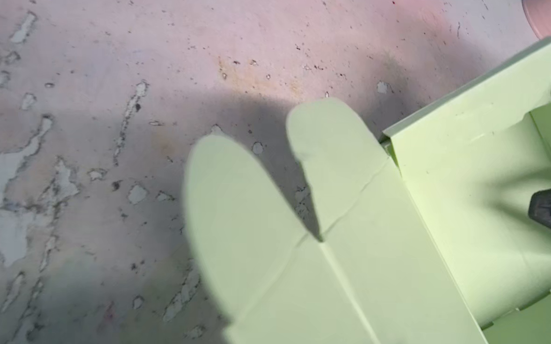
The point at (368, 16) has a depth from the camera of 28.0 centimetres.
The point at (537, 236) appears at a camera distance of 19.2 centimetres.
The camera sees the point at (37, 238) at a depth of 13.0 centimetres.
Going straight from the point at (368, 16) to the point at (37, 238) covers 27.2 centimetres.
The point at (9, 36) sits 15.3 centimetres from the camera.
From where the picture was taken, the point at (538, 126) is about 19.8 centimetres away.
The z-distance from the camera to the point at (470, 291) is 19.2 centimetres.
